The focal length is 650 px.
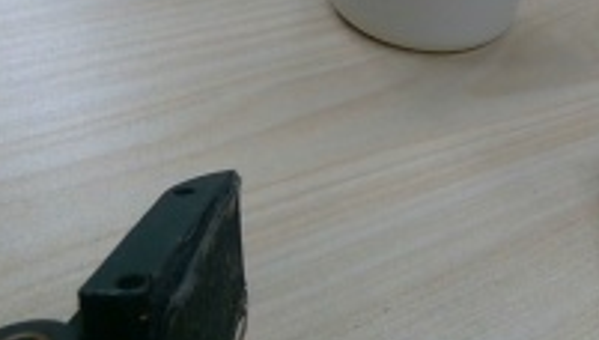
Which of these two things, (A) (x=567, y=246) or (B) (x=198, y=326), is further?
(A) (x=567, y=246)

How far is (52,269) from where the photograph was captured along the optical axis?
0.482 feet

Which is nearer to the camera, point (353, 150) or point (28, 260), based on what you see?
point (28, 260)

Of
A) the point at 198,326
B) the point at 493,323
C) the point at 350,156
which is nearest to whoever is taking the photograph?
the point at 198,326

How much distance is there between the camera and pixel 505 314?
141mm

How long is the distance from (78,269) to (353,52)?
4.42 inches

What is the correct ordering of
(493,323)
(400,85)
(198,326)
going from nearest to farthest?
(198,326)
(493,323)
(400,85)

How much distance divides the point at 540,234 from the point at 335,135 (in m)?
0.062

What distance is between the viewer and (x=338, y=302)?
5.61 inches

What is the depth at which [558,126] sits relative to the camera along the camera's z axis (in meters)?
0.191

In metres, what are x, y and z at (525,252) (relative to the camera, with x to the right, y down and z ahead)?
(0.056, 0.020, 0.154)

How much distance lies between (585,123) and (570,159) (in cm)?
2.0

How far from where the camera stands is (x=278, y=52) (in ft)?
0.697

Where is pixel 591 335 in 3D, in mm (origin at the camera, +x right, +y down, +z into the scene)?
(65, 37, 137)

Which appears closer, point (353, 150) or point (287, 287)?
point (287, 287)

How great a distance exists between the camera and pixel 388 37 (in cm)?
21.6

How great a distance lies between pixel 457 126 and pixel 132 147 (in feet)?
0.301

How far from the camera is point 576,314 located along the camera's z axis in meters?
0.142

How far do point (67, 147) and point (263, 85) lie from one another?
0.191ft

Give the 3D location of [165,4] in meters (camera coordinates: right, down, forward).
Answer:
(-0.046, -0.057, 0.231)

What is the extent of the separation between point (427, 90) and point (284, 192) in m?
0.064

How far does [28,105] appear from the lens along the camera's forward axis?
0.187 metres

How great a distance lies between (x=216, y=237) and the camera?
8.5 centimetres
